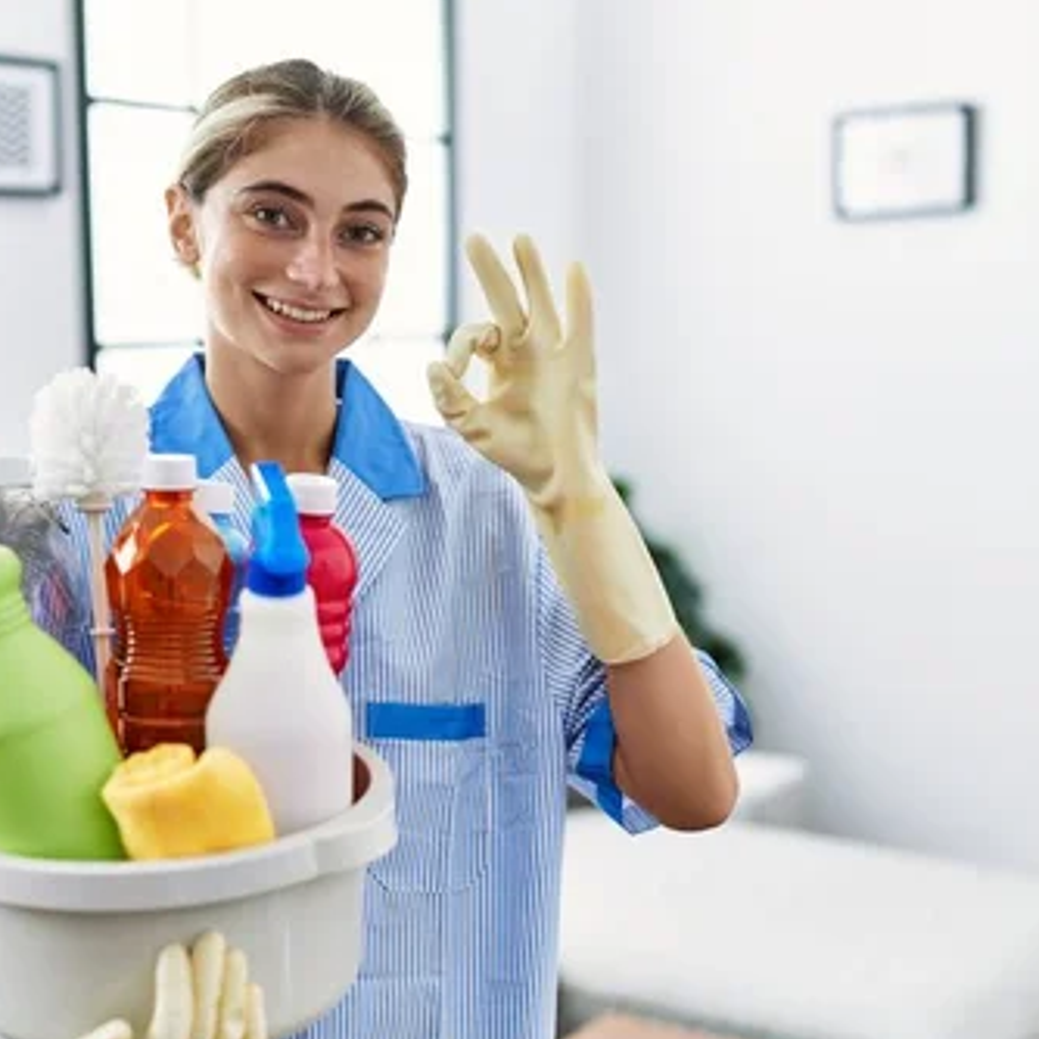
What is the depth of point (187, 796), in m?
0.636
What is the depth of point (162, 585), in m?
0.714
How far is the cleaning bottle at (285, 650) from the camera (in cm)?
67.9
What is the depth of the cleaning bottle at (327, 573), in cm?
76.6
